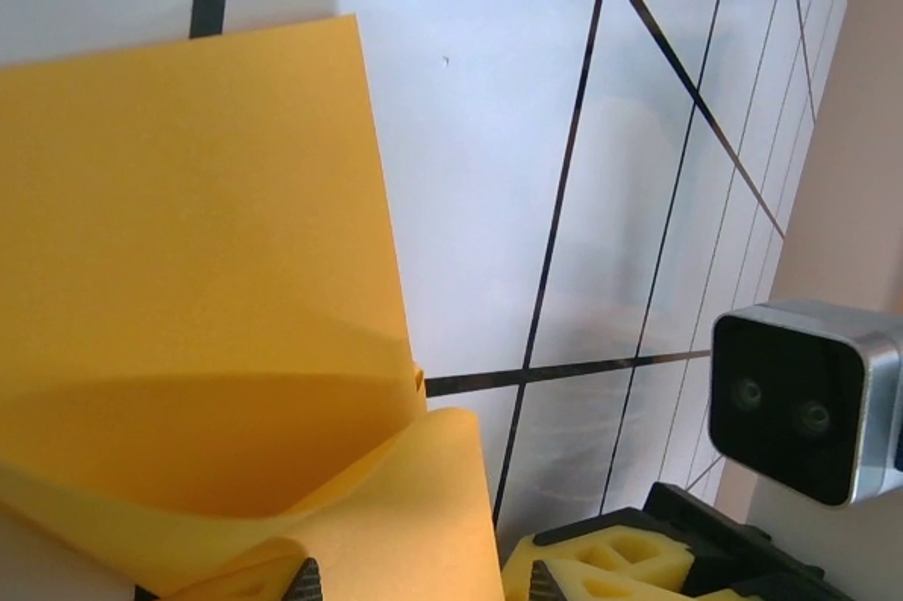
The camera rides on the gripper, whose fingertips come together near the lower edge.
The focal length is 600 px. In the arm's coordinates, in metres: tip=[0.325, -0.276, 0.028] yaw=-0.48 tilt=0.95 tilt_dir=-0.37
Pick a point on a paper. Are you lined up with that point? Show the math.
Paper: pixel (173, 374)
Going straight down, the gripper lands at: (374, 560)
Gap right in the image ≈ -0.025 m
Gap up in the image ≈ 0.039 m
Image right, in the arm's axes = (cos(yaw), sin(yaw)) = (cos(-0.48), sin(-0.48)) = (0.887, -0.462)
Image up, in the arm's axes = (-sin(yaw), cos(yaw)) = (0.462, 0.887)
Move = gap right × image right + gap up × image up = -0.025 × (0.887, -0.462) + 0.039 × (0.462, 0.887) = (-0.004, 0.046) m
Target = tip + move = (0.325, -0.276) + (-0.004, 0.046) = (0.321, -0.230) m
Length of the move = √((-0.004)² + 0.046²) = 0.046 m
Lined up (within 0.02 m)? 0.046 ≥ 0.02, so no
